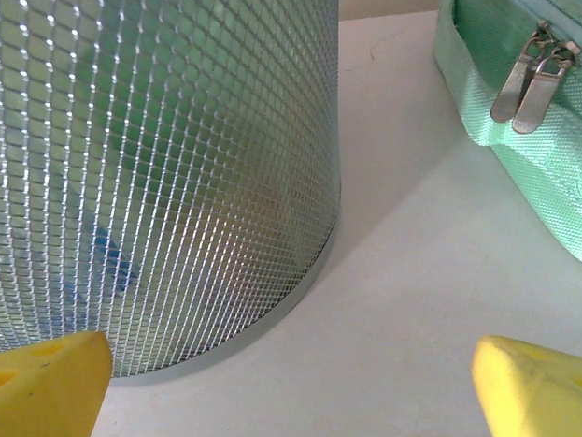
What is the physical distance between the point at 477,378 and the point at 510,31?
168 millimetres

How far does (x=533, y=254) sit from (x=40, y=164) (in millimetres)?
199

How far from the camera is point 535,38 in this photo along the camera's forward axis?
153mm

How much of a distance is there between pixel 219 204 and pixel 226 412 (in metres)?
0.097

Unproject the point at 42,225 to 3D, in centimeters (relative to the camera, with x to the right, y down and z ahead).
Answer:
(-5.9, 0.2, 8.6)

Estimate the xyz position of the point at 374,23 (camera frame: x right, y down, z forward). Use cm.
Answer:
(7.9, -18.6, 35.0)

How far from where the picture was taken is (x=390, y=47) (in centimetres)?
31.9

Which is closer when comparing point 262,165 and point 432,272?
point 262,165

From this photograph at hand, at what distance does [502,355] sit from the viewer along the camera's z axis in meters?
0.083

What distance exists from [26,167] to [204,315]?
0.083 m

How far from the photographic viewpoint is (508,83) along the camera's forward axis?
164mm

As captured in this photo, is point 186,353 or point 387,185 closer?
point 186,353

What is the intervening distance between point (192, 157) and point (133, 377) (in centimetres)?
11.2

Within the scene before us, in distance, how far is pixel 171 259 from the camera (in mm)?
112

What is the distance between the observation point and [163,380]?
164 millimetres

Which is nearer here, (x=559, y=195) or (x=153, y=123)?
(x=153, y=123)

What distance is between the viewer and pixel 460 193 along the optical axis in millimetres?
207

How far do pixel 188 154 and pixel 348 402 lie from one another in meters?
0.118

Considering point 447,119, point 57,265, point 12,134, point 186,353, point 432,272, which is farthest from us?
point 447,119

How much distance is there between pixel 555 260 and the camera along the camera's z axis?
173mm

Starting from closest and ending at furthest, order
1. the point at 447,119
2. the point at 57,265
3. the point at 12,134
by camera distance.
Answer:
1. the point at 12,134
2. the point at 57,265
3. the point at 447,119

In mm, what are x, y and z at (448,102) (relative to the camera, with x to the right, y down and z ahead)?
(111, -82, 259)

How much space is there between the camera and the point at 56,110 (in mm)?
70
